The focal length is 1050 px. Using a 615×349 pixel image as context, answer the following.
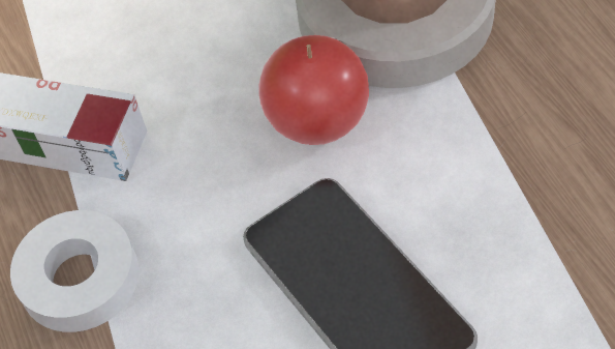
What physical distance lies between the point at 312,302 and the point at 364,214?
66 millimetres

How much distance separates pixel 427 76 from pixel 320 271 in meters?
0.16

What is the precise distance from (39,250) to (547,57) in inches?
13.77

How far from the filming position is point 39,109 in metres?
0.66

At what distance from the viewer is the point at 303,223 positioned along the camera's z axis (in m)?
0.63

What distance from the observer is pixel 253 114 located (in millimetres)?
691

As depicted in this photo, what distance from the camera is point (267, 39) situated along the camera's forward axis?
727mm

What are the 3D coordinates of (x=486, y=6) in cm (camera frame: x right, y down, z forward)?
(11.7, -10.9, 68.3)

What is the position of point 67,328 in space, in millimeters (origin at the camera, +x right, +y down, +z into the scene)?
(-138, 89, 609)

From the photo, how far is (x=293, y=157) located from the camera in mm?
669

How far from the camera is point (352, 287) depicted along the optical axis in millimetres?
605

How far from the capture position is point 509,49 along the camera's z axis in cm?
70.6

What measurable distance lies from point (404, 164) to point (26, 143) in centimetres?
23.7

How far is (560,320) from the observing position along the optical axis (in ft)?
1.94

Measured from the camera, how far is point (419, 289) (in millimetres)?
600

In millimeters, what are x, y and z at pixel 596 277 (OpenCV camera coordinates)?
(168, 59, 605)
